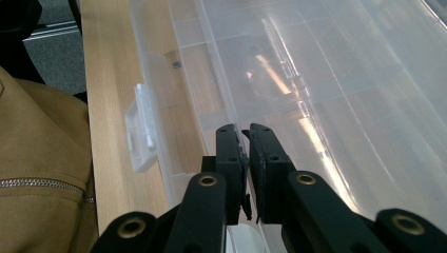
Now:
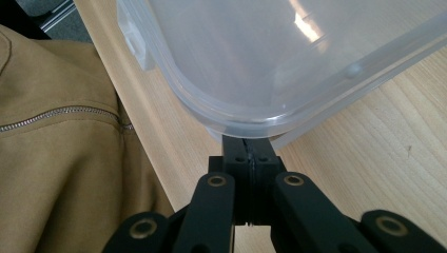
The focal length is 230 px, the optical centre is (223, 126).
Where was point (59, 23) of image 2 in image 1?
[48, 38]
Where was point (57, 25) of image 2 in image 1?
[45, 39]
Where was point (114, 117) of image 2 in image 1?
[81, 193]
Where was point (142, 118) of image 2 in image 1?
[111, 202]
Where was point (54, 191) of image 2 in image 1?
out of view
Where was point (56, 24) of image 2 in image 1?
[44, 37]
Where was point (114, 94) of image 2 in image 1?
[89, 167]
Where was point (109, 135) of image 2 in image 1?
[69, 216]
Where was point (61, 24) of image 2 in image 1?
[50, 39]
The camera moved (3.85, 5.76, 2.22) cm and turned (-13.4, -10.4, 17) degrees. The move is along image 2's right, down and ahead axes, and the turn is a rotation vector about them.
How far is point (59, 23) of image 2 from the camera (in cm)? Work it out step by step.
Match in image 1: (48, 38)
Lens distortion: small
Corrected for the turn = (48, 38) rotated by (13.4, 10.4, -17) degrees = (70, 36)
Shift in y = 36 - 23 = 13 px
Pixels from centre = 36 - 126 = -90 px
Depth = (focal length · move down - pixels from centre · move ahead) / shift = (230 · 5.76 - (-90) · 2.22) / 13 = (1324.8 - (-199.8)) / 13 = 1524.6 / 13 = 117.3 cm
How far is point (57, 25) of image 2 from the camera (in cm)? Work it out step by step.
Match in image 1: (45, 39)
Lens distortion: small
Corrected for the turn = (45, 39) rotated by (13.4, 10.4, -17) degrees = (68, 38)
Shift in y = 38 - 25 = 13 px
Pixels from centre = 38 - 126 = -88 px
Depth = (focal length · move down - pixels from centre · move ahead) / shift = (230 · 5.76 - (-88) · 2.22) / 13 = (1324.8 - (-195.36)) / 13 = 1520.16 / 13 = 116.9 cm
